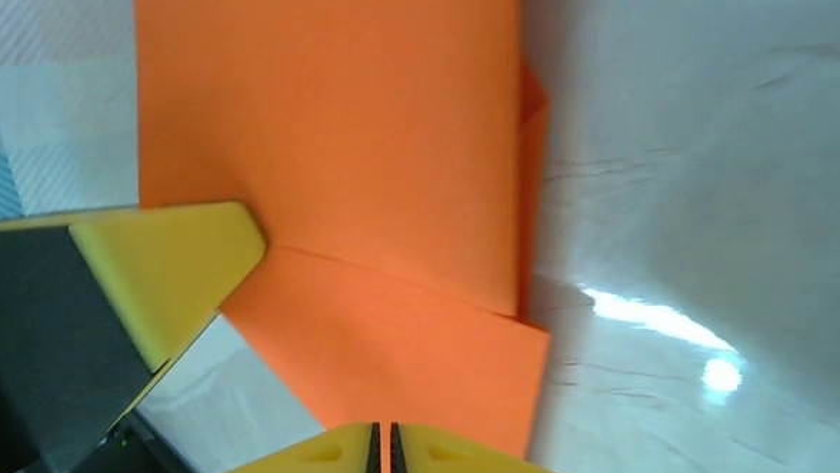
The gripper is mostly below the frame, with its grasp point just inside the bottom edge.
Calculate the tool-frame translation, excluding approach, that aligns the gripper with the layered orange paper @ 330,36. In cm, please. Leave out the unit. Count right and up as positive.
[-1.1, 5.9]
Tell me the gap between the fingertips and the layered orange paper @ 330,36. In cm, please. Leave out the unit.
8.3
